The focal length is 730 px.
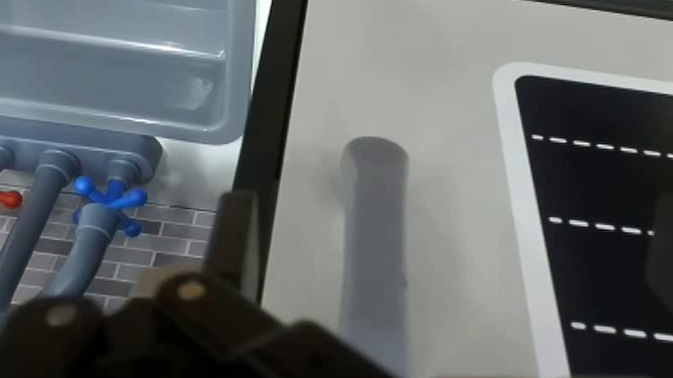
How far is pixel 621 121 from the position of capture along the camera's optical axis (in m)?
0.268

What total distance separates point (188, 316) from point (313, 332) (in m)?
0.022

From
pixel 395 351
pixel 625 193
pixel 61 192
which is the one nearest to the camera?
pixel 395 351

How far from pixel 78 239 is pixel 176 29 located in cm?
19.1

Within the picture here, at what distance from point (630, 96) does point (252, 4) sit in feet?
0.772

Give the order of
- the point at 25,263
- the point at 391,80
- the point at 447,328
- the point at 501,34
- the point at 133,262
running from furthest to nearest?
the point at 133,262 > the point at 25,263 > the point at 501,34 > the point at 391,80 > the point at 447,328

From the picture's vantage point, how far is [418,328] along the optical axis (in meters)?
0.203

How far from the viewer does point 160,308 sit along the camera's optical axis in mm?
114

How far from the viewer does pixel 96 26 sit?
529 millimetres

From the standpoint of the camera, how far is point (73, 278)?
0.394 meters

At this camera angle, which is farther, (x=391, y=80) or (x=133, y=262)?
(x=133, y=262)

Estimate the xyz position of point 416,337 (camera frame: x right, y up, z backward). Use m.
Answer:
(0.022, -0.040, -0.201)

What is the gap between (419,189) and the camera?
9.32 inches

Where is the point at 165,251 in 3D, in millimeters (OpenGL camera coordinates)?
(-126, -46, -543)

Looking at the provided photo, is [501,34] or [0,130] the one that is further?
[0,130]

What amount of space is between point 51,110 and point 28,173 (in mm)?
51

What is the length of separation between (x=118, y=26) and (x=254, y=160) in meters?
0.340

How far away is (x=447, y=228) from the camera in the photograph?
0.227m

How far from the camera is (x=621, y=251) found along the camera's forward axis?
0.745 ft

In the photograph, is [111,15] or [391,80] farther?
[111,15]

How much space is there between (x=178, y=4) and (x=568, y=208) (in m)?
0.362

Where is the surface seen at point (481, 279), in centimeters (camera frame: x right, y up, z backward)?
(4.2, -2.6, -21.6)

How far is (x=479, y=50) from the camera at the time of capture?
29.0 centimetres
